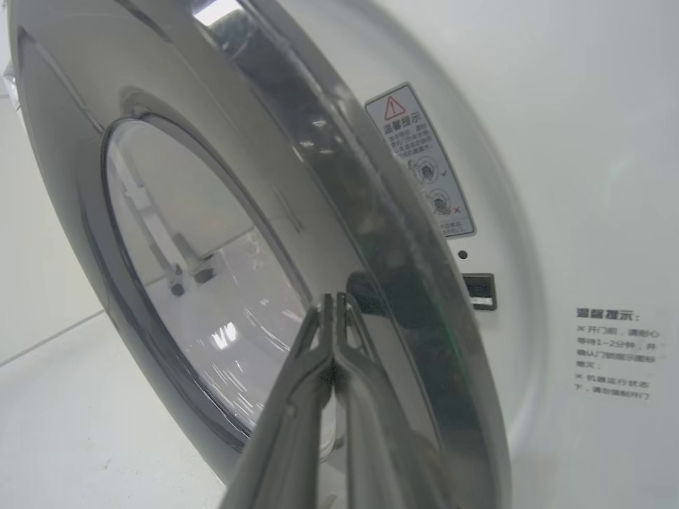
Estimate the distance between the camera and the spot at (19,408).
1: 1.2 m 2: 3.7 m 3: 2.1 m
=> 1: 1.2 m
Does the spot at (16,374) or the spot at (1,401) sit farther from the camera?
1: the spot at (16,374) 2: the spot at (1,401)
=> 1: the spot at (16,374)
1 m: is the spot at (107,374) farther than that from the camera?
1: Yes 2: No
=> 1: Yes
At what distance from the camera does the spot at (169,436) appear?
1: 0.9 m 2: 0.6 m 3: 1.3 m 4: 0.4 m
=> 1: 0.9 m
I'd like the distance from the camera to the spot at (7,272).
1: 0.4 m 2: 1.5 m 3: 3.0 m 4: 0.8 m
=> 2: 1.5 m
